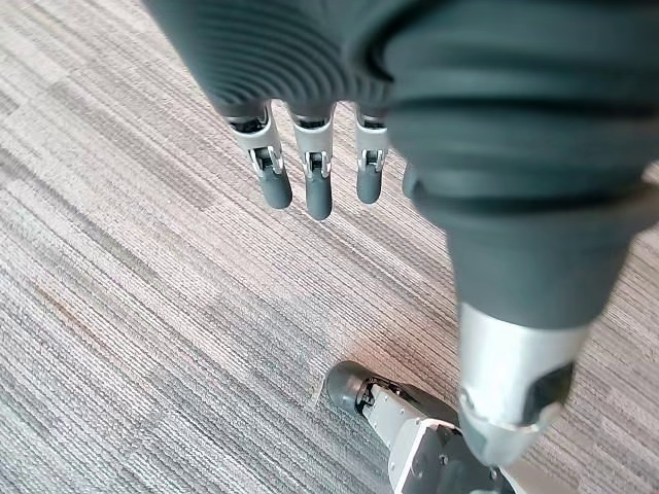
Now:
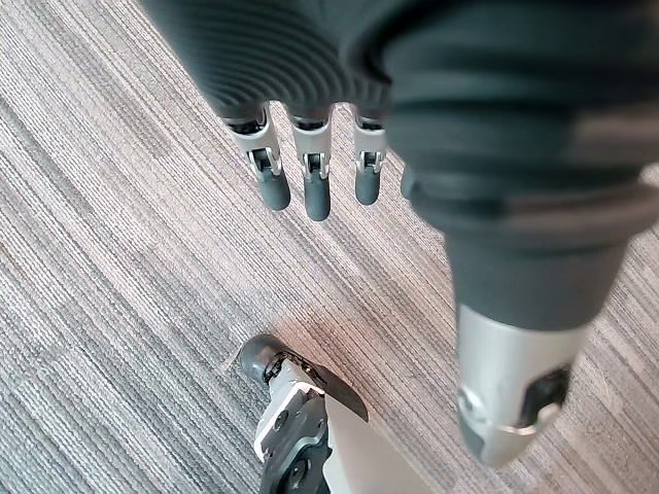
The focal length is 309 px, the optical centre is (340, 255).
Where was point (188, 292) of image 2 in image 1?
[262, 334]
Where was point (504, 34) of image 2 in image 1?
on the gripper
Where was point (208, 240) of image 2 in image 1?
[268, 278]
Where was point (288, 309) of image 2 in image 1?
[360, 331]
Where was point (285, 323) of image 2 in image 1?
[360, 346]
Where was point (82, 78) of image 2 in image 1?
[117, 151]
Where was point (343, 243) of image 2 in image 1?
[398, 251]
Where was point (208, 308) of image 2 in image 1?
[283, 346]
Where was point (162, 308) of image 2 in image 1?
[241, 355]
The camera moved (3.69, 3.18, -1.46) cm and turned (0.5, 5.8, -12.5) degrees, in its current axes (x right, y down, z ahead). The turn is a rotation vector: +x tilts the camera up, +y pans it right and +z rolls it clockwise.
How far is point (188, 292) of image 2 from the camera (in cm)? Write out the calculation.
Match in image 1: (262, 334)
Lens distortion: small
With the camera's turn undone = (262, 334) rotated by (-0.5, -5.8, 12.5) degrees = (211, 317)
Disparity in y = 317 - 292 = 25 px
Pixels from centre = 317 - 255 = 62 px
Depth = (focal length × move down - pixels from centre × move ahead) / disparity = (309 × 3.18 - 62 × (-1.46)) / 25 = (982.62 - (-90.52)) / 25 = 1073.14 / 25 = 42.9 cm
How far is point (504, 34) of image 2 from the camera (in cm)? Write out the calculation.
Match in image 1: it moves with the camera, so can't triangulate
Depth ≈ 3.7 cm
